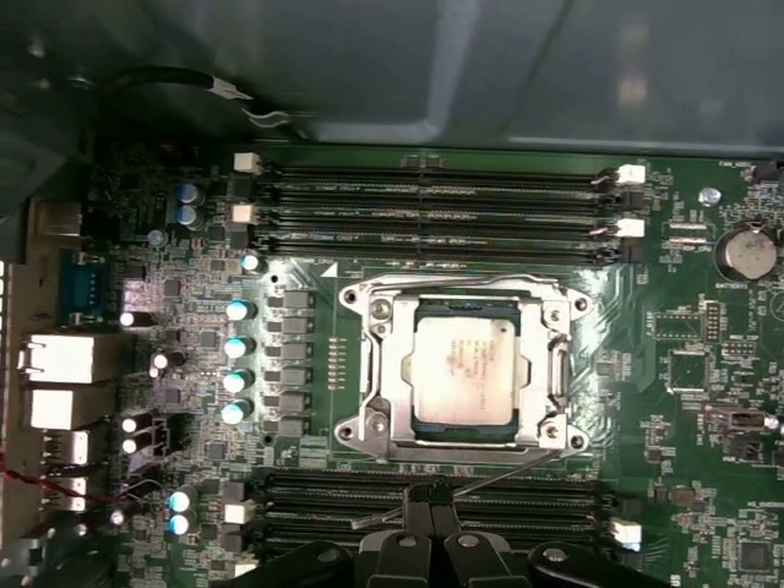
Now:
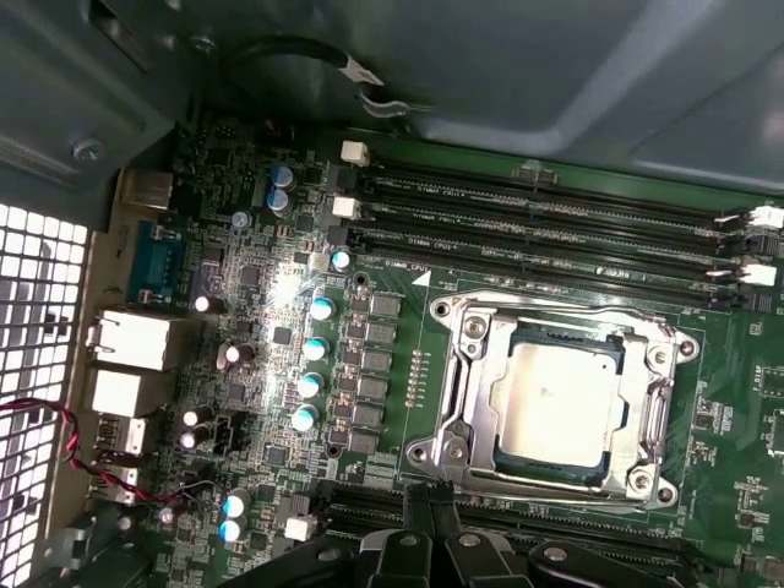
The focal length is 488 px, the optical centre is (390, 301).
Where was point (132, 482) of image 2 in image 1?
[81, 490]
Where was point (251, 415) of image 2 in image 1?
[188, 416]
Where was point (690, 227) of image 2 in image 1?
[567, 192]
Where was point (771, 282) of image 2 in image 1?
[640, 233]
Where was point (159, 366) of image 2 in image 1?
[89, 380]
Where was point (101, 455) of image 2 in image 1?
[51, 469]
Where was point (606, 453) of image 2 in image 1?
[516, 410]
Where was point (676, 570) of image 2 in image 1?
[594, 509]
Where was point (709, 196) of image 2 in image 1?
[584, 162]
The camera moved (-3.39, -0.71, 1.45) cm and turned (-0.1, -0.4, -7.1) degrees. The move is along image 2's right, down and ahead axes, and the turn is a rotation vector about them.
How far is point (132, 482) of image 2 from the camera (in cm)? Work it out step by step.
Match in image 1: (81, 490)
Lens distortion: small
With the camera's turn undone = (81, 490) rotated by (0.1, 0.4, 7.1) degrees = (65, 449)
Disparity in x = 65 − 132 = -67 px
Pixels from centre = 65 − 390 = -325 px
Depth = (focal length × move right − pixels from centre × move ahead) ÷ disparity = (488 × (-3.39) − (-325) × 1.45) ÷ (-67) = (-1654.32 − (-471.25)) ÷ (-67) = -1183.07 ÷ (-67) = 17.7 cm
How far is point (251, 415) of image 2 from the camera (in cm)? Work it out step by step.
Match in image 1: (188, 416)
Lens distortion: small
With the camera's turn undone = (188, 416) rotated by (0.1, 0.4, 7.1) degrees = (179, 389)
Disparity in x = 179 − 251 = -72 px
Pixels from centre = 179 − 390 = -211 px
Depth = (focal length × move right − pixels from centre × move ahead) ÷ disparity = (488 × (-3.39) − (-211) × 1.45) ÷ (-72) = (-1654.32 − (-305.95)) ÷ (-72) = -1348.37 ÷ (-72) = 18.7 cm
